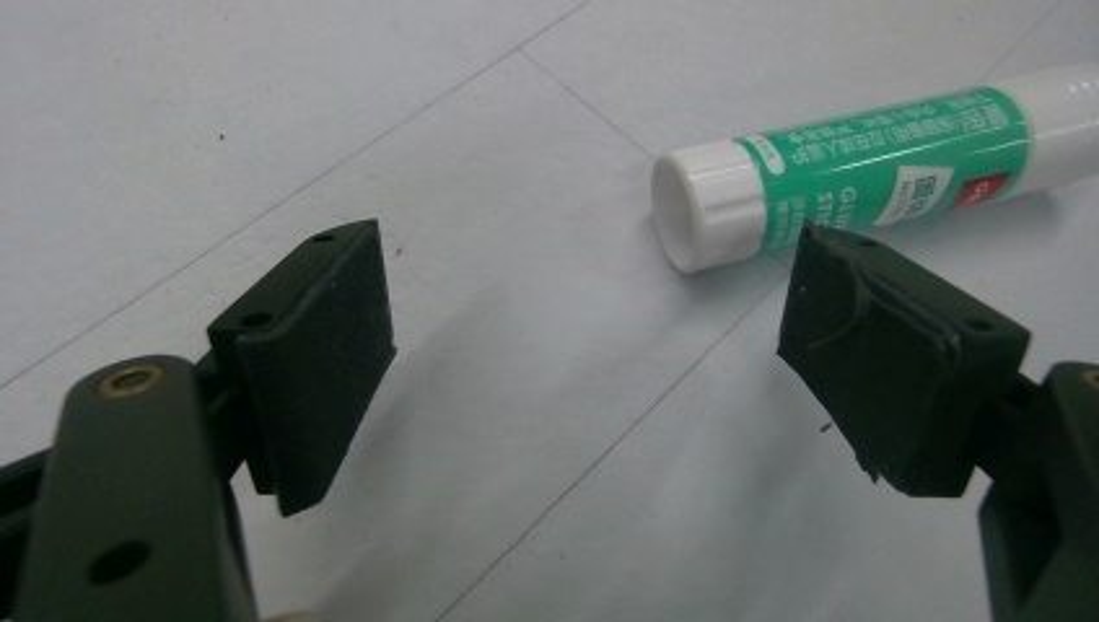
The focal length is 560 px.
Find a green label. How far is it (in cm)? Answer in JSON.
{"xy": [890, 164], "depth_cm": 10.7}
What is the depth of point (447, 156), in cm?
13.8
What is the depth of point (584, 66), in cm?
15.0
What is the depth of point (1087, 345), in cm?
11.8
